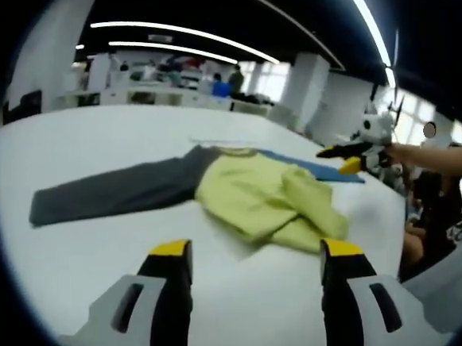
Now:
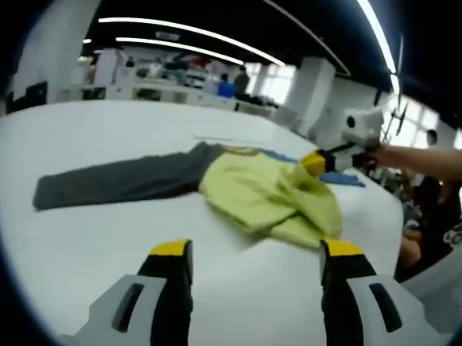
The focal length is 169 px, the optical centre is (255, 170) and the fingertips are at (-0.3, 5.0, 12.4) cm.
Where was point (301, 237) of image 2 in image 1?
[303, 241]
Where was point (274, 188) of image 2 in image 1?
[274, 190]
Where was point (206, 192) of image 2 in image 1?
[203, 199]
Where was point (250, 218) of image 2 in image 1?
[250, 225]
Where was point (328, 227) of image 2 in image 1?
[331, 229]
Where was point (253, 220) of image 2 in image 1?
[253, 227]
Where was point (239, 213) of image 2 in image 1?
[238, 221]
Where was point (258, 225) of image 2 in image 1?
[259, 233]
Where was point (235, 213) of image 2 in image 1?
[234, 220]
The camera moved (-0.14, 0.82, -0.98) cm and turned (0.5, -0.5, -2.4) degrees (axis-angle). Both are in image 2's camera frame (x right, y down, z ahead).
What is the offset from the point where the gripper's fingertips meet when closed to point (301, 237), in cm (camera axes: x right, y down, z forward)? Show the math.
In image 1: (303, 241)
Lens distortion: small
Corrected for the turn = (303, 241) rotated by (-0.5, 0.5, 2.4) degrees = (302, 245)
Disparity in y = 245 − 237 = 8 px, too small to triangulate
Depth by eye ≈ 21.9 cm
Right of the camera ≈ 6.6 cm
Down from the camera ≈ 9.5 cm
From the fingertips = (right, down, depth) − fingertips = (6.6, 9.5, 21.9) − (-0.3, 5.0, 12.4) = (6.9, 4.5, 9.5) cm
Between the fingers? no
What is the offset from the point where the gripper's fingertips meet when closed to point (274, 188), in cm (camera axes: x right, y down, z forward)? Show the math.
In image 1: (274, 190)
Lens distortion: small
Corrected for the turn = (274, 190) rotated by (-0.5, 0.5, 2.4) degrees = (275, 192)
Disparity in y = 192 − 188 = 4 px, too small to triangulate
Depth by eye ≈ 31.5 cm
Right of the camera ≈ 3.7 cm
Down from the camera ≈ 3.3 cm
From the fingertips = (right, down, depth) − fingertips = (3.7, 3.3, 31.5) − (-0.3, 5.0, 12.4) = (4.0, -1.7, 19.1) cm
Between the fingers? no
